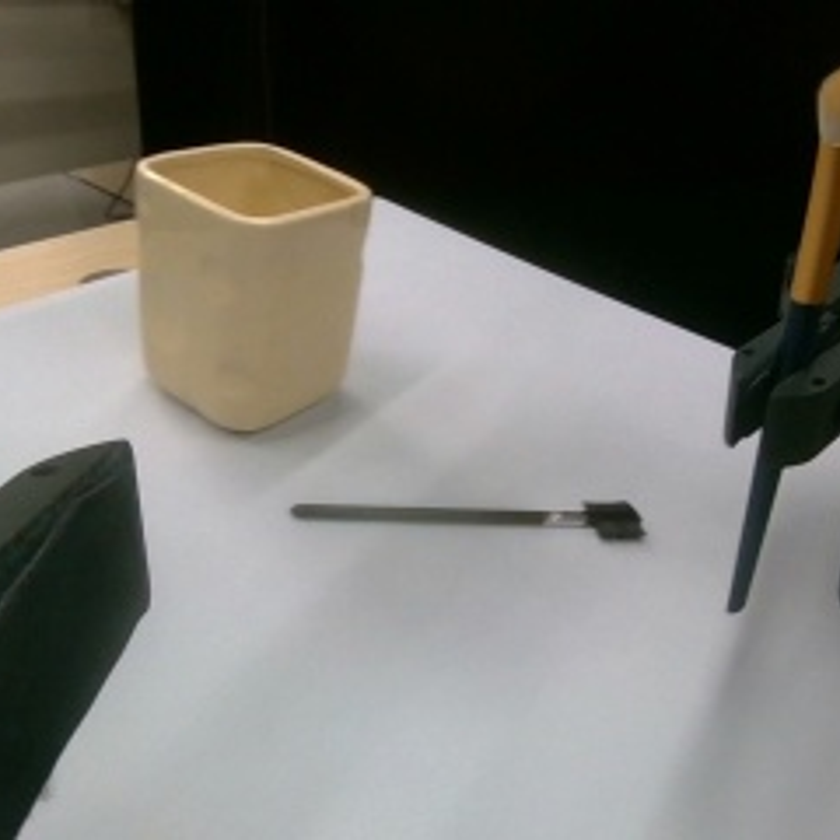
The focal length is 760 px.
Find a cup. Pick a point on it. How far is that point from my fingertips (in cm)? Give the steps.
Where the fingertips would meet: at (487, 464), depth: about 11.2 cm
Cup: at (218, 323), depth: about 31.8 cm
Forward = object depth - fingertip depth = 31.8 - 11.2 = 20.6 cm
Right of the fingertips: about -9.3 cm
Down from the fingertips: about -4.7 cm
Distance = sqrt(forward^2 + right^2 + down^2) = sqrt(20.6^2 + (-9.3)^2 + (-4.7)^2) = 23.1 cm
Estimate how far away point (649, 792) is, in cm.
24.9
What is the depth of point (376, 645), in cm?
27.7
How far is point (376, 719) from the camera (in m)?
0.25
